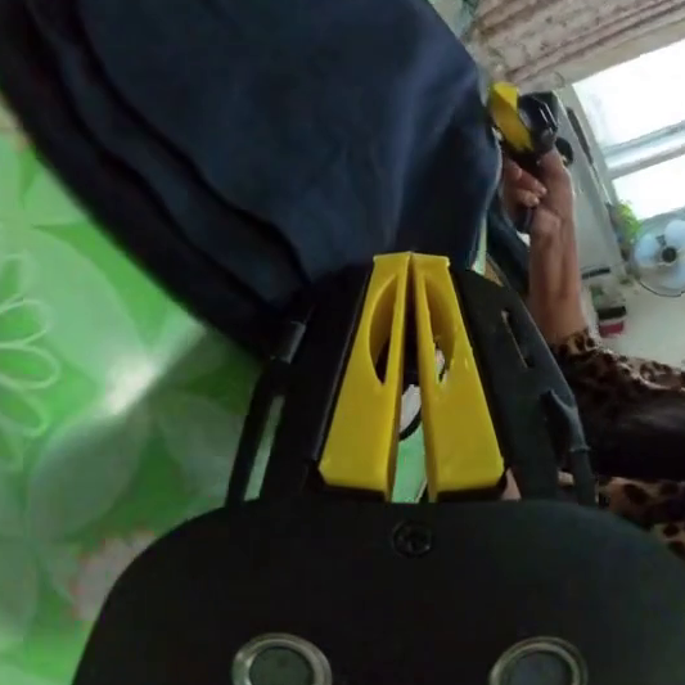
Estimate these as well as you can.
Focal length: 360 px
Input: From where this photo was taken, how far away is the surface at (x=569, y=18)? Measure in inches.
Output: 48.6 inches
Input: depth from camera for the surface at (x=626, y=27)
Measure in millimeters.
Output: 1144 millimeters
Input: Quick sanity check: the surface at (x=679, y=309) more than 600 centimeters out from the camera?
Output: Nope
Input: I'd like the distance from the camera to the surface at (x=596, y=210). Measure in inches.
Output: 99.8 inches
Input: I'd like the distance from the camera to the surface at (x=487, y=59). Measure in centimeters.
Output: 166.9 centimeters
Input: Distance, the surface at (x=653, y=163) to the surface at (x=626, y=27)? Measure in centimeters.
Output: 172.3 centimeters
